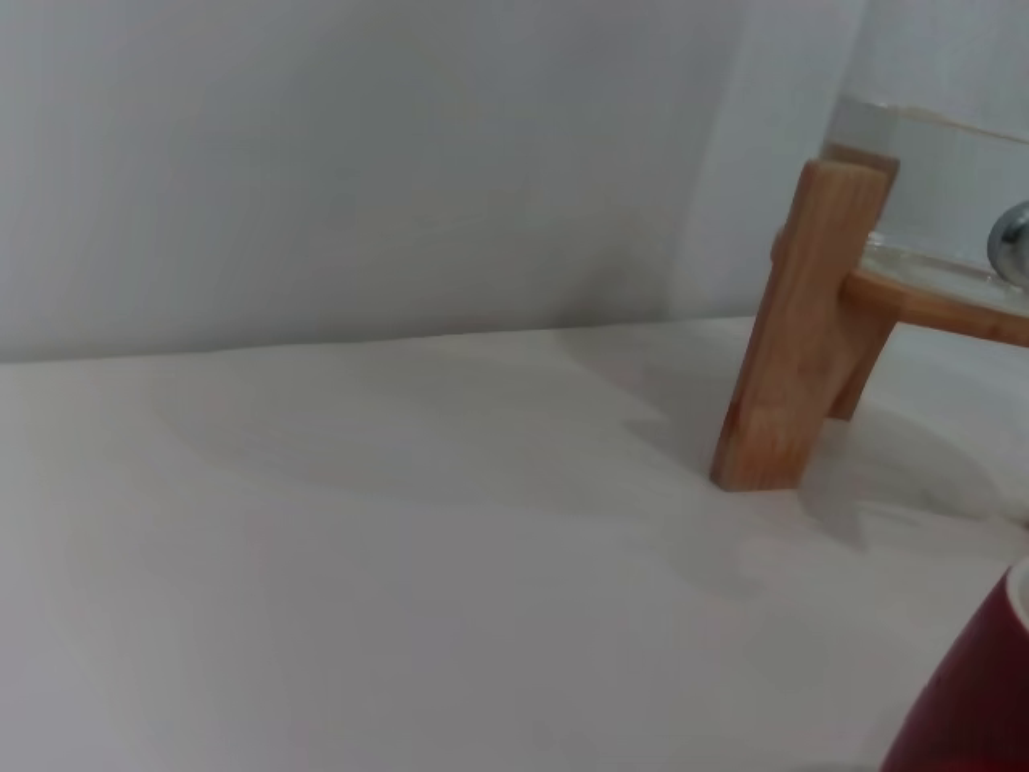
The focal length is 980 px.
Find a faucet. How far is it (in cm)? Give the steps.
Pixel: (1013, 242)
Edges: (1008, 211), (1008, 282)
Apparent size = 282 - 211 = 71 px
True size: about 2.6 cm
Distance = focal length * true size / apparent size = 980 * 2.6 / 71 = 35.9 cm
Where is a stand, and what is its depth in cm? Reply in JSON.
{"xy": [796, 338], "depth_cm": 40.3}
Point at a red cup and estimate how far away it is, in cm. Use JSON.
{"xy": [973, 700], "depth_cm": 20.4}
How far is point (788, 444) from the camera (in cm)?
42.7
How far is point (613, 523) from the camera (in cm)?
38.0
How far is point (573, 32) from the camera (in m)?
0.514
